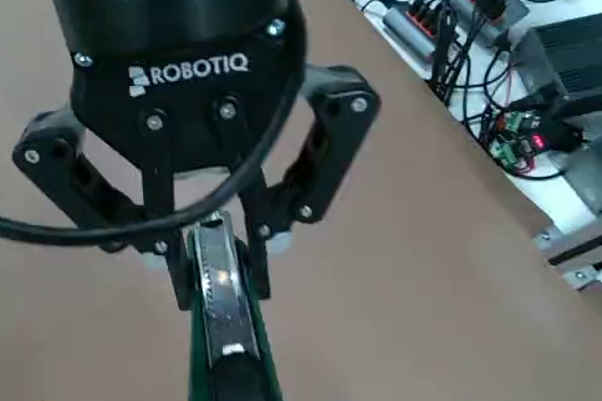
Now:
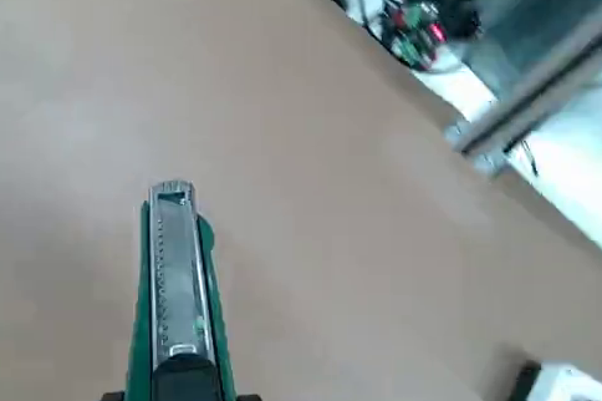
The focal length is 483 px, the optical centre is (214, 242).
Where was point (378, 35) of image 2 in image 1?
[477, 134]
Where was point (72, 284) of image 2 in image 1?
[150, 321]
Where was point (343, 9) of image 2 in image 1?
[446, 106]
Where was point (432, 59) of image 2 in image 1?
[529, 165]
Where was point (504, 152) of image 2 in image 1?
[595, 269]
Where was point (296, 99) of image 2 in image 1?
[389, 182]
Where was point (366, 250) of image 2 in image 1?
[439, 341]
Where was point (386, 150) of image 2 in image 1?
[472, 246]
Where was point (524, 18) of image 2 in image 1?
out of view
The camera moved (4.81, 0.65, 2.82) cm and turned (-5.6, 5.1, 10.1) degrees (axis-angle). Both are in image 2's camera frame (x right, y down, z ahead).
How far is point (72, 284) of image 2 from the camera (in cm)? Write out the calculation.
Same point in image 1: (150, 321)
Lens distortion: small
Without the rotation = (150, 321) rotated by (5.6, -5.1, -10.1) degrees = (118, 288)
Parallax in x = 118 - 72 = 46 px
Pixels from centre = 118 - 214 = -96 px
Depth = (focal length * move right - pixels from centre * move ahead) / parallax = (483 * 4.81 - (-96) * 2.82) / 46 = (2323.23 - (-270.72)) / 46 = 2593.95 / 46 = 56.4 cm
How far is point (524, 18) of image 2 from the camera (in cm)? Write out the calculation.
Same point in image 1: out of view, so can't triangulate
Depth by eye: about 59.3 cm
